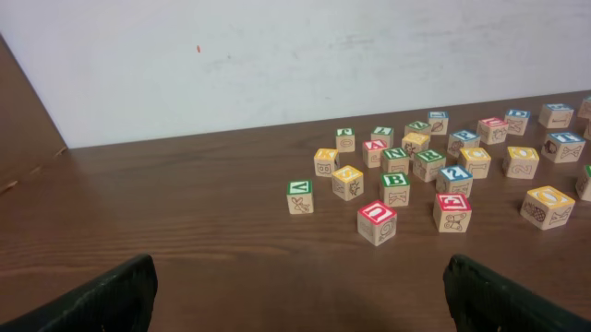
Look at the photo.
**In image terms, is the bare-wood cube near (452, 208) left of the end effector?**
no

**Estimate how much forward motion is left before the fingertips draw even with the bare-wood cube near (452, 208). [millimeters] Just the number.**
185

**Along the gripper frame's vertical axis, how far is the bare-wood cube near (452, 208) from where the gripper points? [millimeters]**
down: 101

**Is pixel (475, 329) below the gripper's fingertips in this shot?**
yes

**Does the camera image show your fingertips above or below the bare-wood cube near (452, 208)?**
below

